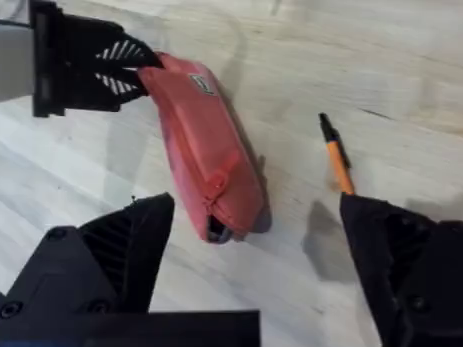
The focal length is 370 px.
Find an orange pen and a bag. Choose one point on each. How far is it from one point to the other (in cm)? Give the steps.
Orange pen: at (340, 161), depth ≈ 37.2 cm
Bag: at (217, 183), depth ≈ 34.4 cm
Offset across the image ≈ 12.4 cm
Depth offset = 37.2 − 34.4 = 2.8 cm
Distance = √(offset across the image² + depth offset²) = √(12.4² + 2.8²) = 12.7 cm
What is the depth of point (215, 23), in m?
0.47
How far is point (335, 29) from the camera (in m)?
0.40
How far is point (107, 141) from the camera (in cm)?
53.2
